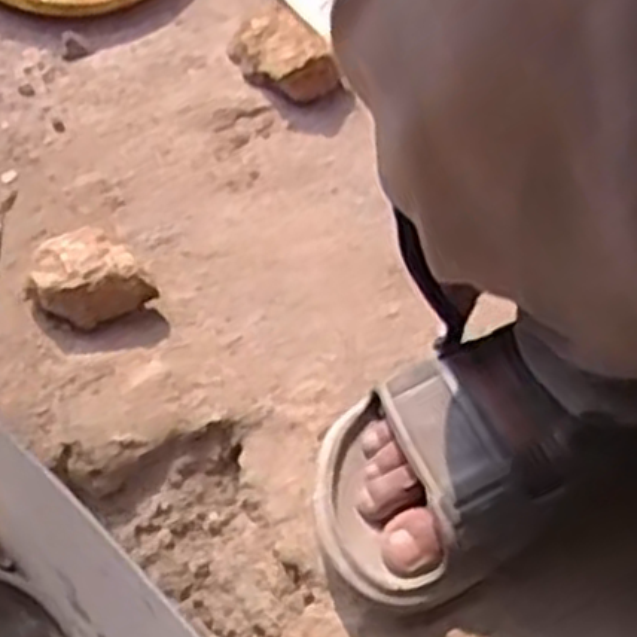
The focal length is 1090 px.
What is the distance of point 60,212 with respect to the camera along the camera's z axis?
65.2cm

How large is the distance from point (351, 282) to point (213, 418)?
0.417ft

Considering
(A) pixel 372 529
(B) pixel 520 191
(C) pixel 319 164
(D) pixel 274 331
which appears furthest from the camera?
(C) pixel 319 164

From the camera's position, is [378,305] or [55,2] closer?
[378,305]

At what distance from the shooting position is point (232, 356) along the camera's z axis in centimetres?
61.1

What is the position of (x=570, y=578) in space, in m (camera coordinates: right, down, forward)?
(0.130, 0.134, 0.564)

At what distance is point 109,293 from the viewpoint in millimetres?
599

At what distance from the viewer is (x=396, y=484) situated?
54.0cm

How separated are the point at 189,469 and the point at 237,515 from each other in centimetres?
3.6

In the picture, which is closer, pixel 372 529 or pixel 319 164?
pixel 372 529

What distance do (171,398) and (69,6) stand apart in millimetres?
308

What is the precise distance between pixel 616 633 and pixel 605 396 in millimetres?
142

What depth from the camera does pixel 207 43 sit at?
0.754 metres

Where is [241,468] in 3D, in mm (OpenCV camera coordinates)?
(-42, 81, 587)

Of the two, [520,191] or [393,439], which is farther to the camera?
[393,439]

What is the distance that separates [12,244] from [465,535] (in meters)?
0.312

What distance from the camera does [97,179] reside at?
67.1 cm

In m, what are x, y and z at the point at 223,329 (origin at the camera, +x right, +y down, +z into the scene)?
(-0.054, 0.007, 0.622)

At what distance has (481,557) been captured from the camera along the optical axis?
531mm

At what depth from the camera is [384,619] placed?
0.537m

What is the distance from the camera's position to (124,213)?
658 millimetres

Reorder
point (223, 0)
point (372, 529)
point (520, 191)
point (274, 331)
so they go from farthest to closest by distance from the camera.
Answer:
point (223, 0) → point (274, 331) → point (372, 529) → point (520, 191)

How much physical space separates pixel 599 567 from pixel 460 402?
117 millimetres
